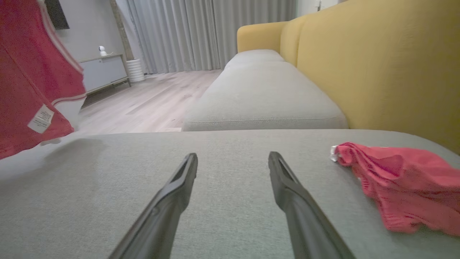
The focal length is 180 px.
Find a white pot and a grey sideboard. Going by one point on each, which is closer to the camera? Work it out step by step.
White pot: at (135, 70), depth: about 306.7 cm
Grey sideboard: at (102, 74), depth: about 231.6 cm
Depths: 231.6 < 306.7
Closer to the camera: grey sideboard
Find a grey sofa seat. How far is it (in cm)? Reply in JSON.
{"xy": [251, 215], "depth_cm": 21.0}
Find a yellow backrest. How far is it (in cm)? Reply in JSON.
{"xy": [377, 64], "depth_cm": 45.5}
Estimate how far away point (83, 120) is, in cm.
171.8
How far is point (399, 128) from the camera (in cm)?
46.6
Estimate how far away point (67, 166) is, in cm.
33.9
